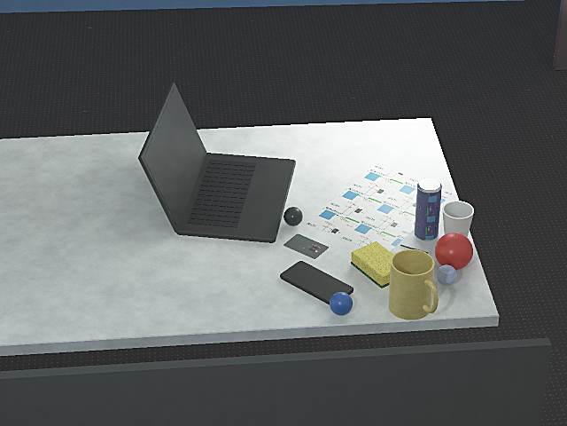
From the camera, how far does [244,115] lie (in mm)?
4837

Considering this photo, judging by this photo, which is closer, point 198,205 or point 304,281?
point 304,281

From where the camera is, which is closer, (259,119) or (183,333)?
(183,333)

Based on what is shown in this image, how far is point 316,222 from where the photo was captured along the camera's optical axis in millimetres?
3022

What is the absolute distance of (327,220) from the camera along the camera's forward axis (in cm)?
302.7

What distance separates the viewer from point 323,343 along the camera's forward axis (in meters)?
3.82

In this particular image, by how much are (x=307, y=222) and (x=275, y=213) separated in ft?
0.25

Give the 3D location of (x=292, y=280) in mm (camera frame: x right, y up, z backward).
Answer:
(19, -142, -2835)

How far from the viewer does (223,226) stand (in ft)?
9.81

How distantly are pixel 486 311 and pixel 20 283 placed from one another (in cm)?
97.2

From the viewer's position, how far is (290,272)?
286.0 cm

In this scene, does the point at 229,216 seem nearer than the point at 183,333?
No

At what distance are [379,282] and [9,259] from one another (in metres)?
0.80

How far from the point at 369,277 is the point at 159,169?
517 millimetres

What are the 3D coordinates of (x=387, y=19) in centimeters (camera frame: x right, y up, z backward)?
(41.9, 77.5, -544.6)

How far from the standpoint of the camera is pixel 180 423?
2430 mm

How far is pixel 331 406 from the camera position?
2.44 metres

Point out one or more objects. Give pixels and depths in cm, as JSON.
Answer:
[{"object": "cup", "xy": [457, 217], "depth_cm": 296.4}]
